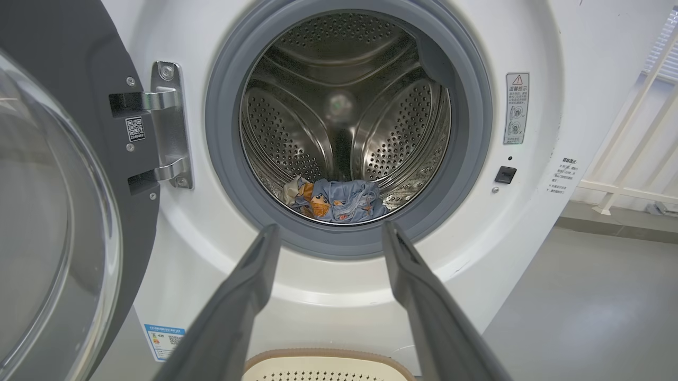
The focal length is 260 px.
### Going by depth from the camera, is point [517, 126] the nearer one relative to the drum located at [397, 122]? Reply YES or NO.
YES

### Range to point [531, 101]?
The depth is 26.4 cm.

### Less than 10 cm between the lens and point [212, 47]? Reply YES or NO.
NO

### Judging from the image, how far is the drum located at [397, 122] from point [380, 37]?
The distance is about 16.0 cm.

